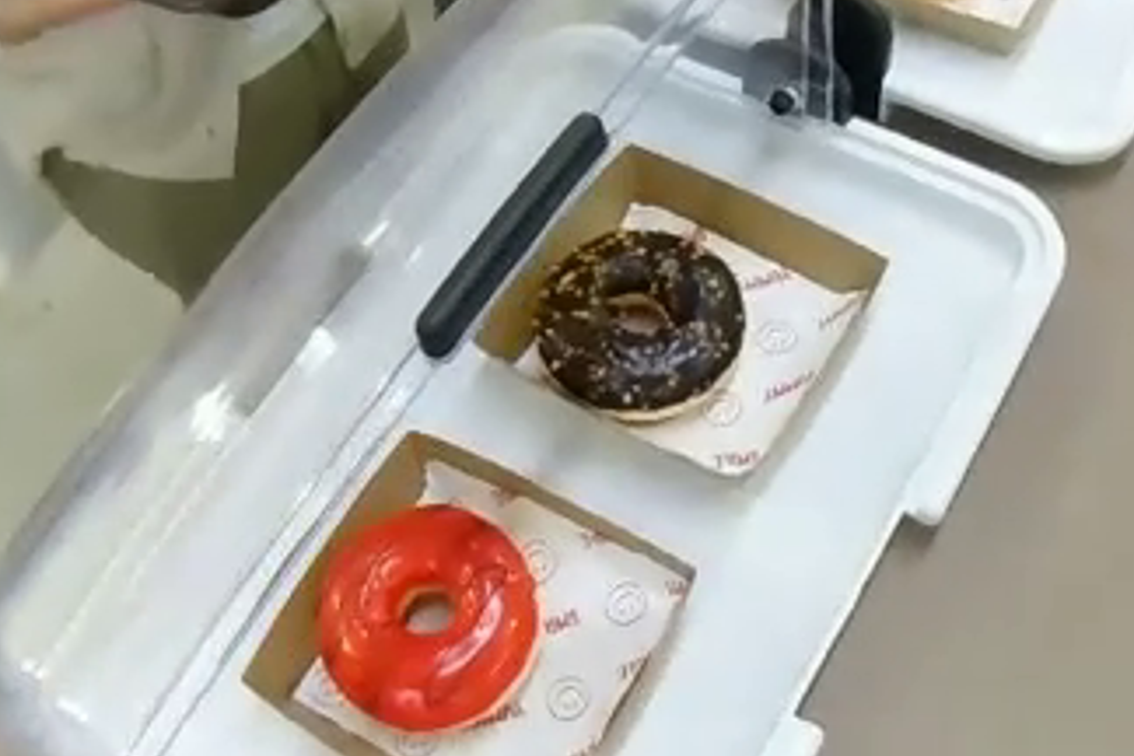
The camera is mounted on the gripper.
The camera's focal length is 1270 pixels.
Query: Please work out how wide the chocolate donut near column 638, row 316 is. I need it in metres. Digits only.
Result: 0.090
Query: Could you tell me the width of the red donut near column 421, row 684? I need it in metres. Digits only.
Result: 0.087
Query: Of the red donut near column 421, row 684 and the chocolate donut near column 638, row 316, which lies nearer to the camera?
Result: red donut
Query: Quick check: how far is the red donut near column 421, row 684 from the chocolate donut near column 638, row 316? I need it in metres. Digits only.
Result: 0.188
